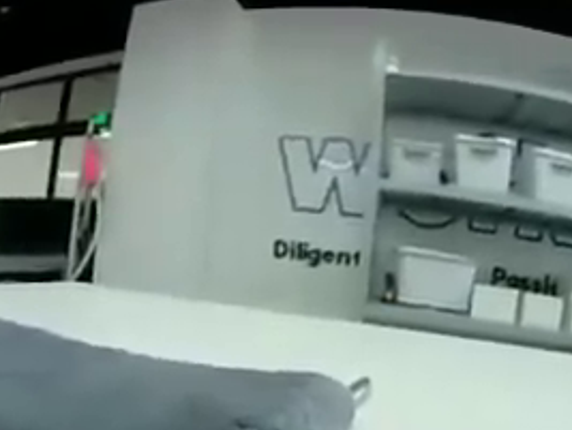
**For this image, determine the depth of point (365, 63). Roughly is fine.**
9 ft.

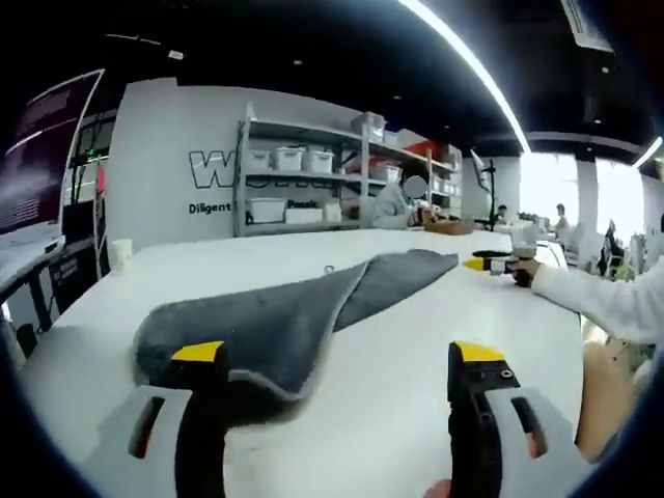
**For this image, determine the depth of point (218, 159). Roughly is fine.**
7 ft.

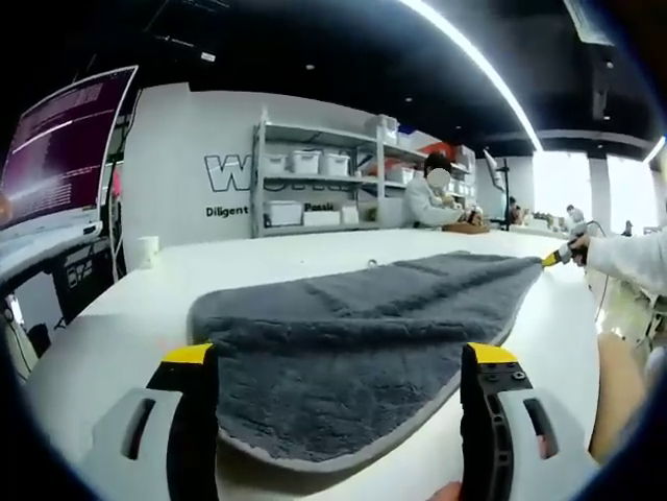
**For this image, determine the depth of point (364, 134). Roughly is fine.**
10 ft.

